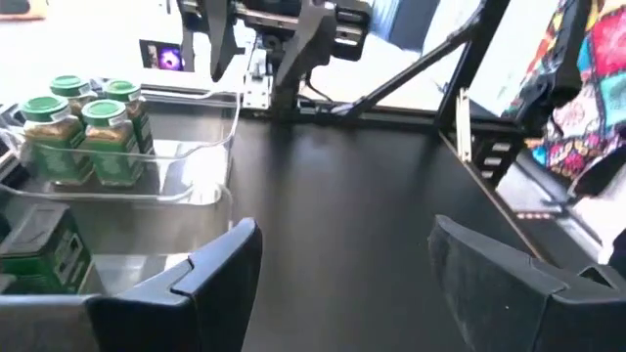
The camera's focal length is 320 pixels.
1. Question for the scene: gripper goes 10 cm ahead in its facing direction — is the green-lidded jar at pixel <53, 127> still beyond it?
Yes.
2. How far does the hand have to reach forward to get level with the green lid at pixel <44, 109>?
Roughly 25.9 cm.
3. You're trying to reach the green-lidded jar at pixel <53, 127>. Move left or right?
For the green-lidded jar at pixel <53, 127>, it's left.
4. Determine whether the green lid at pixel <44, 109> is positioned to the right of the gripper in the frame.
No.
